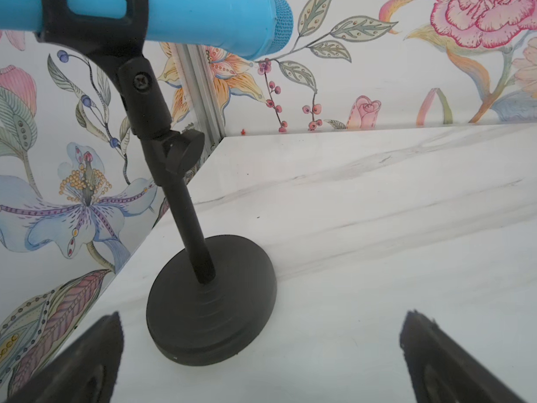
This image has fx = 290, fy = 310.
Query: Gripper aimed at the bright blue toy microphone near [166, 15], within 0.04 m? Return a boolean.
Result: false
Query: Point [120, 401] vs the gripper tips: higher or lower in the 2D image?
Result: lower
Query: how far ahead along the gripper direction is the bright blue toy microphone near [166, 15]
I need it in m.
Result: 0.119 m
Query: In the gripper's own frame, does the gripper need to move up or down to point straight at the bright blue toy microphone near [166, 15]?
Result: up
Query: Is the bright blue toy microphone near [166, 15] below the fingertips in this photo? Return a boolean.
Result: false
